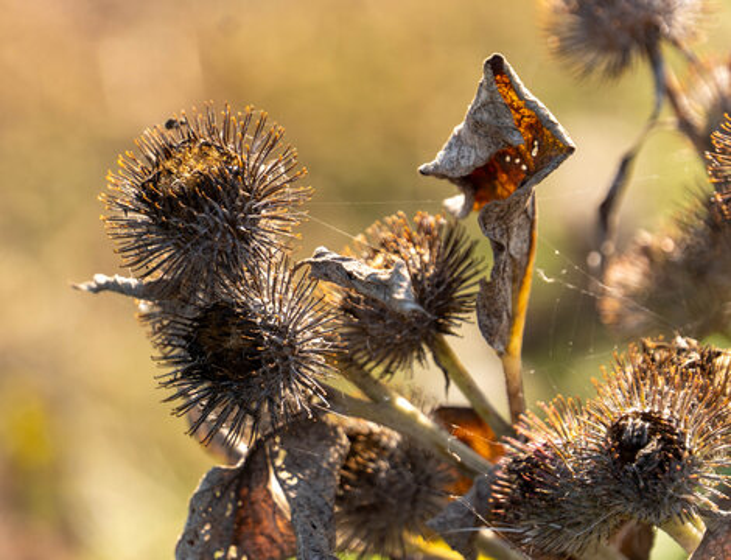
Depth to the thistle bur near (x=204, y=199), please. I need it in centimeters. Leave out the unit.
17
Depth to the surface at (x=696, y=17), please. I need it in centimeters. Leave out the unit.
23
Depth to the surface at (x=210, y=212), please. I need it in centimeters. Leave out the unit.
17
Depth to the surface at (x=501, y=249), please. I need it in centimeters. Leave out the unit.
17
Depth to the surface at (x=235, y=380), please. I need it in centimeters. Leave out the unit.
17
